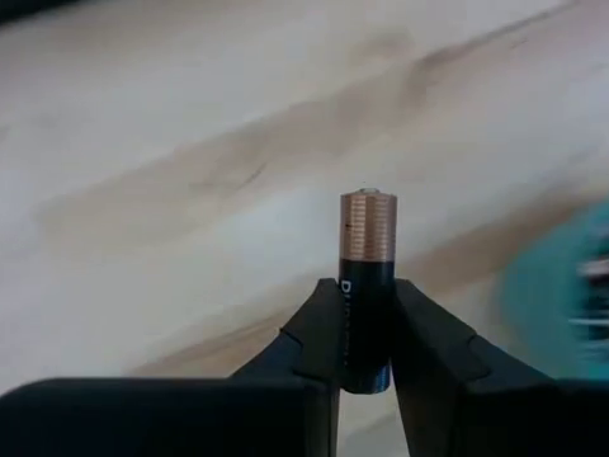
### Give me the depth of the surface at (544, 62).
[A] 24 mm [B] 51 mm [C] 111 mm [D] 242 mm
D

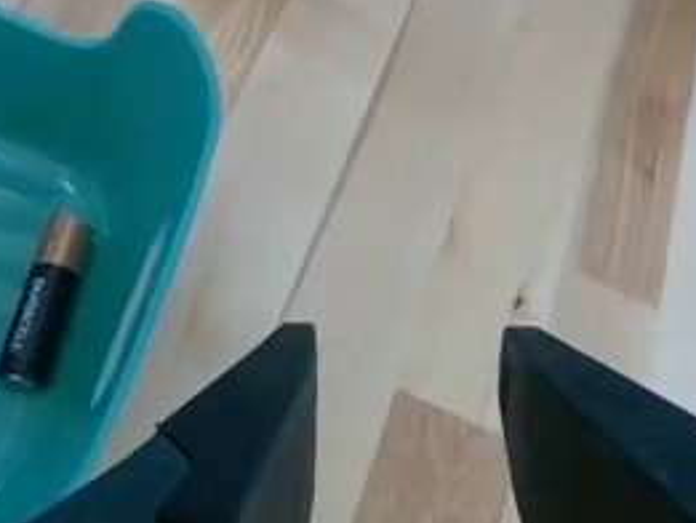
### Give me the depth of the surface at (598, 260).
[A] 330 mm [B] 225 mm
A

